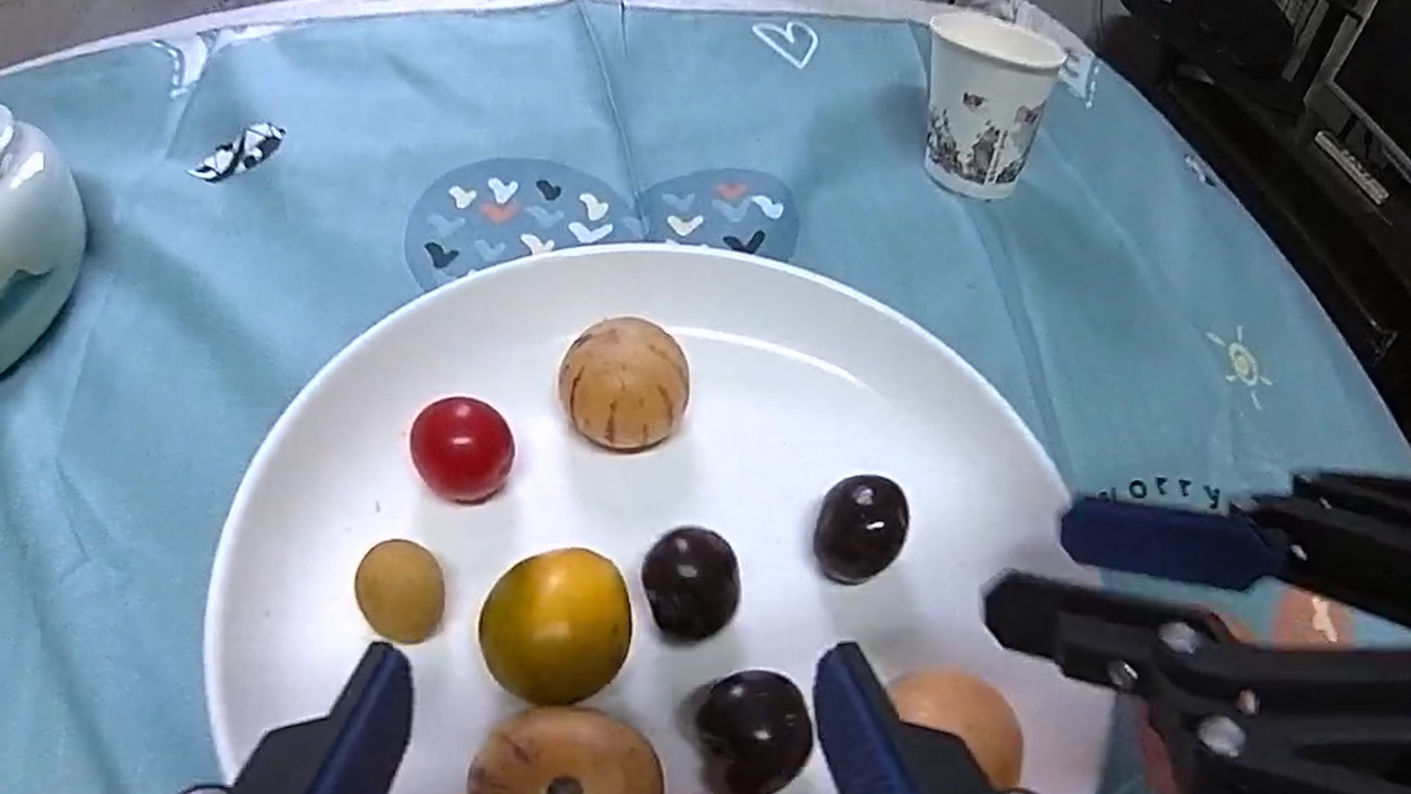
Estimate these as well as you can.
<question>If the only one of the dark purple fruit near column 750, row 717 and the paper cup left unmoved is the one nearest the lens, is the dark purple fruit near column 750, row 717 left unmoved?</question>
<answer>Yes</answer>
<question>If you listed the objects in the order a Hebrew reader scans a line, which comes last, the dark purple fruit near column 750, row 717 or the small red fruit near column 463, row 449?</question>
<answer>The small red fruit</answer>
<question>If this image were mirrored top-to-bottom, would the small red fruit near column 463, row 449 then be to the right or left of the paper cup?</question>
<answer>Left</answer>
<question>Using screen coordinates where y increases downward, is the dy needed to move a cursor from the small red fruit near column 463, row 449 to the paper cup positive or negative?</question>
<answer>Negative</answer>
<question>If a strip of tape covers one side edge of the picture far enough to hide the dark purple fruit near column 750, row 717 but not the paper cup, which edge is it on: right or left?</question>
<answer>Left</answer>
